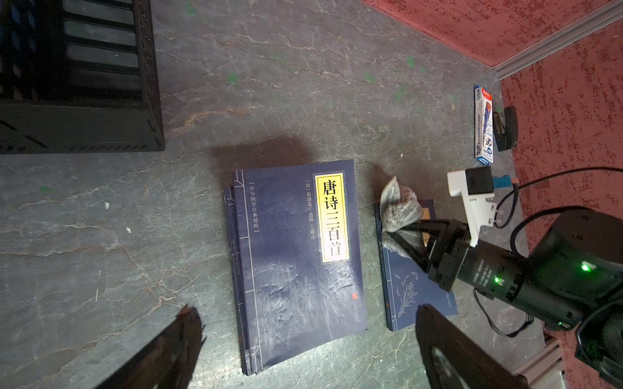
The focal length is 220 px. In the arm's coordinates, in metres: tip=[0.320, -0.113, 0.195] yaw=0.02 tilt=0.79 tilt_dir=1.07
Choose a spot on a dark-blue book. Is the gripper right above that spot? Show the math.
Dark-blue book: at (297, 222)
Spot straight below the gripper: (246, 274)
Gap right in the picture ≈ 0.050 m
Gap up in the picture ≈ 0.048 m
Picture right, in the arm's axes = (cos(yaw), sin(yaw)) = (cos(0.02), sin(0.02)) = (1.000, 0.020)
Picture up, in the arm's axes = (-sin(yaw), cos(yaw)) = (-0.020, 1.000)
Move = gap right × picture right + gap up × picture up = 0.050 × (1.000, 0.020) + 0.048 × (-0.020, 1.000) = (0.049, 0.049) m
Goal = tip + move = (0.320, -0.113) + (0.049, 0.049) = (0.369, -0.064) m
Length of the move = √(0.049² + 0.049²) = 0.069 m
Lined up (within 0.02 m)? 0.069 ≥ 0.02, so no
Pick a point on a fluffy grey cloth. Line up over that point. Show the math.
Fluffy grey cloth: at (401, 208)
Spot straight below the gripper: (246, 274)
Gap right in the picture ≈ 0.215 m
Gap up in the picture ≈ 0.071 m
Picture right, in the arm's axes = (cos(yaw), sin(yaw)) = (cos(0.02), sin(0.02)) = (1.000, 0.020)
Picture up, in the arm's axes = (-sin(yaw), cos(yaw)) = (-0.020, 1.000)
Move = gap right × picture right + gap up × picture up = 0.215 × (1.000, 0.020) + 0.071 × (-0.020, 1.000) = (0.214, 0.075) m
Goal = tip + move = (0.320, -0.113) + (0.214, 0.075) = (0.534, -0.038) m
Length of the move = √(0.214² + 0.075²) = 0.227 m
Lined up before moving (within 0.02 m)? 0.227 ≥ 0.02, so no
